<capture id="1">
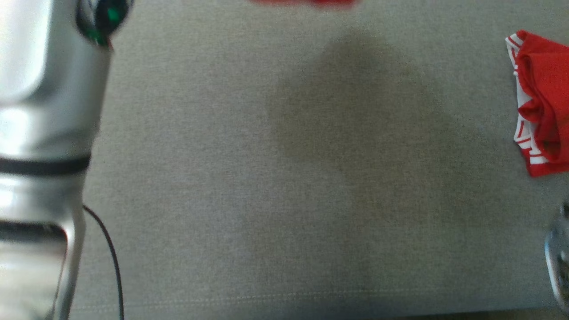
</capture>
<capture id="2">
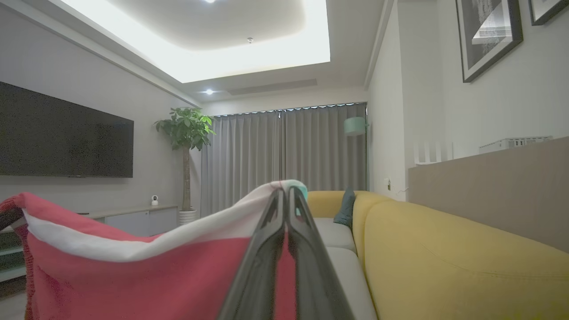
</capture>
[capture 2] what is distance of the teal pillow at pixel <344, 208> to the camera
2.30 metres
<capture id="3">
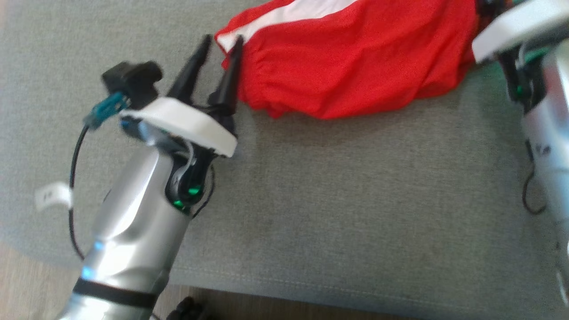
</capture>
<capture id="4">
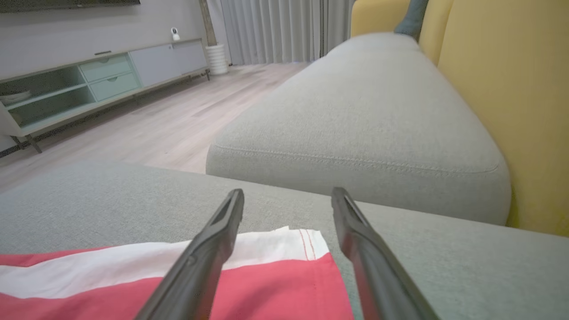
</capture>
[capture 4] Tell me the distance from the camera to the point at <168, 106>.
2.04 metres
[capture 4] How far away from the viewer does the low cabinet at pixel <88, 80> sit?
1.68 metres
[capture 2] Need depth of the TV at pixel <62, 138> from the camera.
1.98 metres
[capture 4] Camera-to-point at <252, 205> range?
0.23 metres
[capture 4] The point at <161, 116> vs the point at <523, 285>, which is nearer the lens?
the point at <523, 285>
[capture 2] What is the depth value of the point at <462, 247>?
0.41 metres
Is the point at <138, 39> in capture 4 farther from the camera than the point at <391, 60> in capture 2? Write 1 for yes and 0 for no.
1
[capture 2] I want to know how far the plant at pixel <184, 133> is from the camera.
3.39 metres
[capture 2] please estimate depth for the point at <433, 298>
0.39 metres
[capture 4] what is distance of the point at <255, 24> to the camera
3.34 metres
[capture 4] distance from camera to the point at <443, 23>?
1.03 metres
